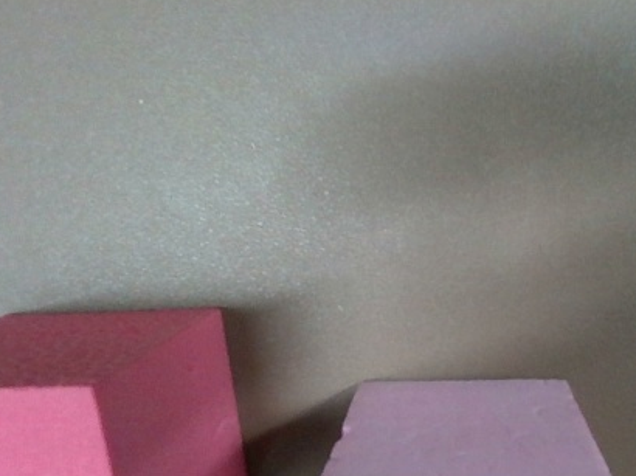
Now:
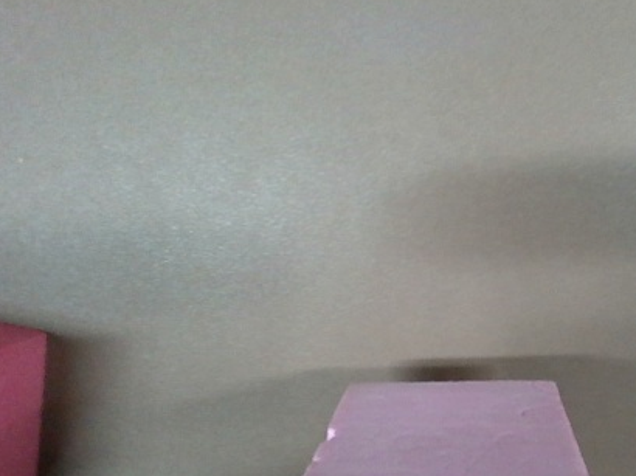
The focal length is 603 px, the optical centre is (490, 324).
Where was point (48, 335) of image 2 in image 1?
[223, 311]
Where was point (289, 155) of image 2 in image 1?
[457, 9]
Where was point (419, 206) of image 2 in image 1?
[629, 35]
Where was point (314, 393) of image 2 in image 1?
[542, 305]
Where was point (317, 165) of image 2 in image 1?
[493, 12]
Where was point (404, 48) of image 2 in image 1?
out of view
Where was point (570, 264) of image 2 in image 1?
out of view
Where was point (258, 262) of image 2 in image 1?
[445, 158]
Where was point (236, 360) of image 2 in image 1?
[443, 287]
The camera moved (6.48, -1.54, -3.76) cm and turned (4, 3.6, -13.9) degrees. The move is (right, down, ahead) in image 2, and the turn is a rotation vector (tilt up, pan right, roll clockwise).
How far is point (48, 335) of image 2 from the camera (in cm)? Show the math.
Same point in image 1: (223, 311)
Lens distortion: small
Without the rotation = (223, 311) rotated by (-4, -3.6, 13.9) degrees = (184, 283)
Shift in x = 184 - 48 = 136 px
Pixels from centre = 184 - 490 = -306 px
Depth = (focal length * move right - pixels from centre * move ahead) / shift = (603 * 6.48 - (-306) * (-3.76)) / 136 = (3907.44 - 1150.56) / 136 = 2756.88 / 136 = 20.3 cm
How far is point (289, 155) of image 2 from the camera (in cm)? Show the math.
Same point in image 1: (457, 9)
Lens distortion: small
Without the rotation = (457, 9) rotated by (-4, -3.6, 13.9) degrees = (490, 57)
Shift in x = 490 - 289 = 201 px
Pixels from centre = 490 - 490 = 0 px
Depth = (focal length * move right - pixels from centre * move ahead) / shift = (603 * 6.48 - 0 * (-3.76)) / 201 = (3907.44 - 0) / 201 = 3907.44 / 201 = 19.4 cm
